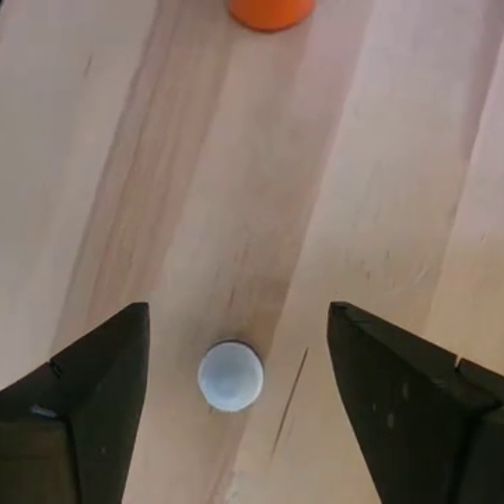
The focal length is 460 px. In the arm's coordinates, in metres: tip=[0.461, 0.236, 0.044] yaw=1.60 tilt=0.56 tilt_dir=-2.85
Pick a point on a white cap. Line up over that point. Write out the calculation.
White cap: pixel (230, 377)
Spot straight below the gripper: (257, 330)
Error right in the picture ≈ -0.005 m
Error up in the picture ≈ -0.013 m
Picture right, in the arm's axes = (cos(yaw), sin(yaw)) = (cos(1.60), sin(1.60)) = (-0.029, 1.000)
Picture up, in the arm's axes = (-sin(yaw), cos(yaw)) = (-1.000, -0.029)
Move = error right * picture right + error up * picture up = -0.005 * (-0.029, 1.000) + (-0.013) * (-1.000, -0.029) = (0.013, -0.005) m
Target = tip + move = (0.461, 0.236) + (0.013, -0.005) = (0.474, 0.231) m
Distance to move = sqrt(0.013^2 + (-0.005)^2) = 0.014 m
Lined up already (within 0.02 m)? 0.014 < 0.02, so yes
